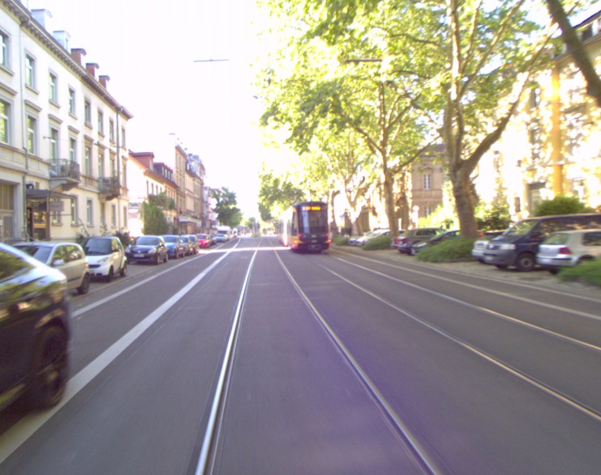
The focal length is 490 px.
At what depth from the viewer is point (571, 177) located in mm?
33723

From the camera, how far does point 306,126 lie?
104 feet

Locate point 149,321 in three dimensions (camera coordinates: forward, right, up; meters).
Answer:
(9.29, -2.97, -1.63)

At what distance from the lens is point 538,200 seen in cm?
3696

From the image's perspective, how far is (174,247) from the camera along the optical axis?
30139 millimetres

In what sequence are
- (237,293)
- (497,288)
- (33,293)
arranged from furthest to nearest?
(497,288)
(237,293)
(33,293)

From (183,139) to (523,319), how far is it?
242 feet

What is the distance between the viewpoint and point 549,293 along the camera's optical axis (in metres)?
13.4

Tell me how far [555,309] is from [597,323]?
1634mm

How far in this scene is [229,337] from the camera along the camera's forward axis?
7758 mm

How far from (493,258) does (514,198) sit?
82.7 ft

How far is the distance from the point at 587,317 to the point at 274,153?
181 feet

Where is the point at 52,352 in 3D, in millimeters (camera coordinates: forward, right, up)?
(4431, -2350, -1082)

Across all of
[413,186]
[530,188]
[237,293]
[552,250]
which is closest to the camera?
[237,293]

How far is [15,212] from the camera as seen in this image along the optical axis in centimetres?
2196

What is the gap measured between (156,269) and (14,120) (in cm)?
953

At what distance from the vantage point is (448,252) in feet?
76.4

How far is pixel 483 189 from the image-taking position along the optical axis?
151 feet

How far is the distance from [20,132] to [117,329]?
709 inches

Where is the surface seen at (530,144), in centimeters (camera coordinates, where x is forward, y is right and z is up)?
(3724, 1657, 680)

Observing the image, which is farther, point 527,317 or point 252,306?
point 252,306

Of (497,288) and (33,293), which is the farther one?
(497,288)

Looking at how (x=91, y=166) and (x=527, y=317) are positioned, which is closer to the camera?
(x=527, y=317)
